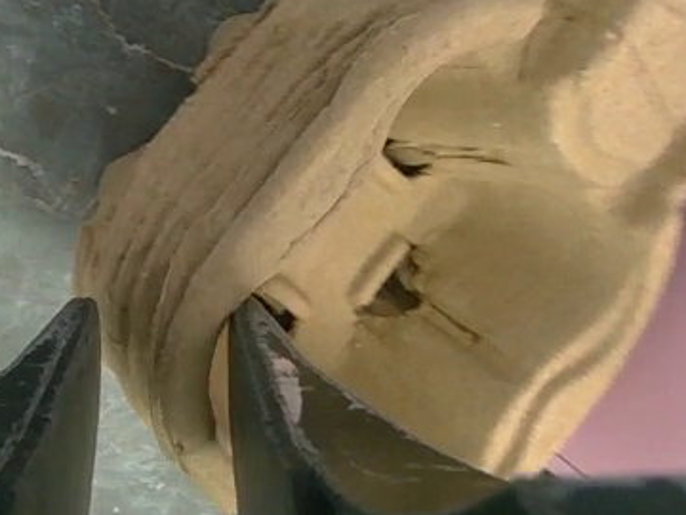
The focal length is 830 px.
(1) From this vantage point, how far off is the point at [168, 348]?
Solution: 138mm.
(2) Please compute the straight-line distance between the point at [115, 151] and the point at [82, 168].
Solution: 9mm.
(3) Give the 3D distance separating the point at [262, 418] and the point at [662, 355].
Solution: 140mm.
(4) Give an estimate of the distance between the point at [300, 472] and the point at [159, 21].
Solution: 140mm.
